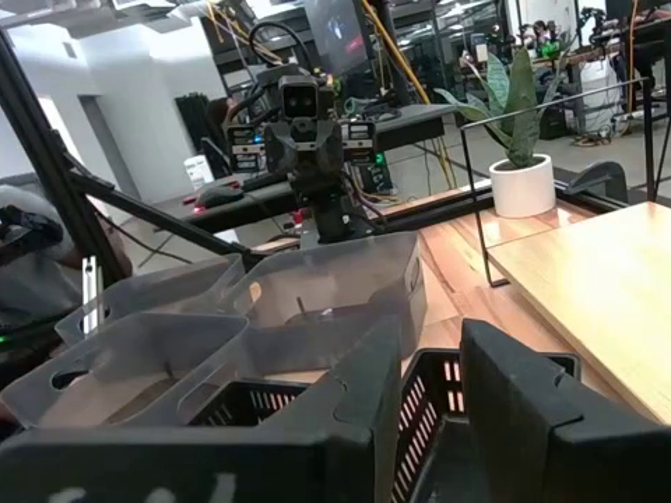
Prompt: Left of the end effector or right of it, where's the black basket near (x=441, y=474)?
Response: right

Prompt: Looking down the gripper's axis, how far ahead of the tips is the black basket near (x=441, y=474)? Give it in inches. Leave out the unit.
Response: 5.3

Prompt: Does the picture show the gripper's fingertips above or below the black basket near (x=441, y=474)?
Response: above

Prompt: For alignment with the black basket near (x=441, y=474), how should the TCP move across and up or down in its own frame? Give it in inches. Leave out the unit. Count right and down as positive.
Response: [0.8, 7.4]

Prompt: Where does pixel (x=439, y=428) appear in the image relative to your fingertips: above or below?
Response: below

